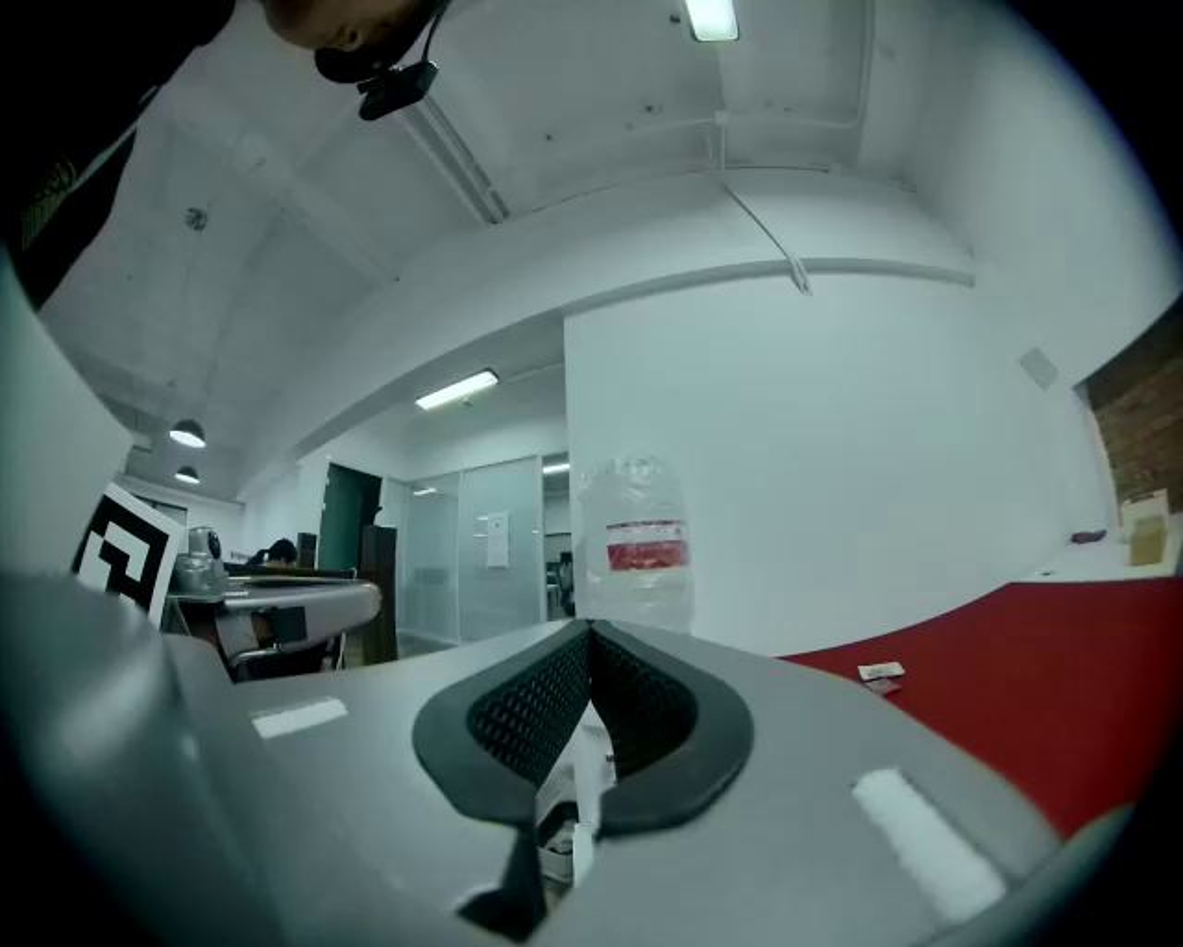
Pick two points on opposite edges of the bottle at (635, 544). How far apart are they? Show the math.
True span ≈ 23.4 cm
Opposite edges: (583, 544), (688, 544)
Span in pixels = 688 - 583 = 105 px
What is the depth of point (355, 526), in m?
3.315
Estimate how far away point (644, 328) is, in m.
1.010
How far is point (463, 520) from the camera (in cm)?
333.1
